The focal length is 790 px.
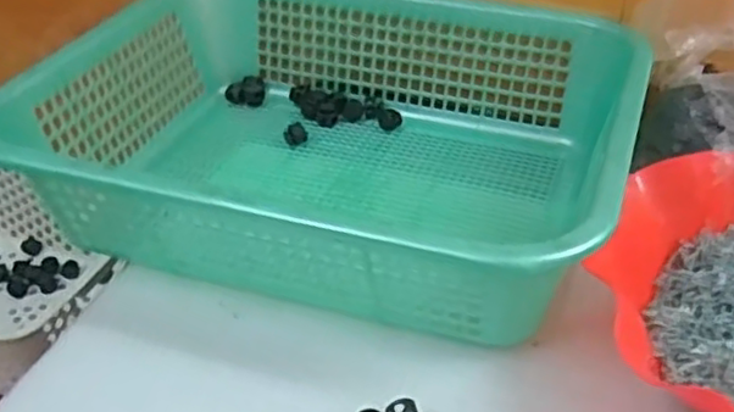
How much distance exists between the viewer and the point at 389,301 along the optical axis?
0.448 metres

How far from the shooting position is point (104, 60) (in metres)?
0.593

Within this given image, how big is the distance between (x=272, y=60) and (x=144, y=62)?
0.118m

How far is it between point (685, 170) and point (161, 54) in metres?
0.410

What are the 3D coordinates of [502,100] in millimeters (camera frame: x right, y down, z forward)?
(111, -86, 636)

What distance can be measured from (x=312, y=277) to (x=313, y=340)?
4.0cm

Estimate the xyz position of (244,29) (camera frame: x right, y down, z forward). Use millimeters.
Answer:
(-104, -151, 694)

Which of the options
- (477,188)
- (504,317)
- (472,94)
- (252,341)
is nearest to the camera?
(504,317)

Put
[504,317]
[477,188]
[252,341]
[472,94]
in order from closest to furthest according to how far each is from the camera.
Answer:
1. [504,317]
2. [252,341]
3. [477,188]
4. [472,94]

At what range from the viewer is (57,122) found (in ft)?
1.833

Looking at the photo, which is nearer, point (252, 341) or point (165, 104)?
point (252, 341)

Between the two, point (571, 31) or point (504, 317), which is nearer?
point (504, 317)

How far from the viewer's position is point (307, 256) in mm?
450

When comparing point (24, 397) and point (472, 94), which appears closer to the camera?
point (24, 397)

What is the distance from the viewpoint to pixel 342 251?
1.437 feet

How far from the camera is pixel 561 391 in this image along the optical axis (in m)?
0.432

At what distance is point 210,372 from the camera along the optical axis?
1.512ft

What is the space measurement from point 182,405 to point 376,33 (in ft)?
1.142

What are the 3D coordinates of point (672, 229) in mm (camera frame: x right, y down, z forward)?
(195, 15, 490)

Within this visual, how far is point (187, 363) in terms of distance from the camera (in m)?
0.464

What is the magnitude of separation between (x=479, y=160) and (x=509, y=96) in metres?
0.061

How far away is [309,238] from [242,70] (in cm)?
31.3

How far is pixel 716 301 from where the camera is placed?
44.9cm
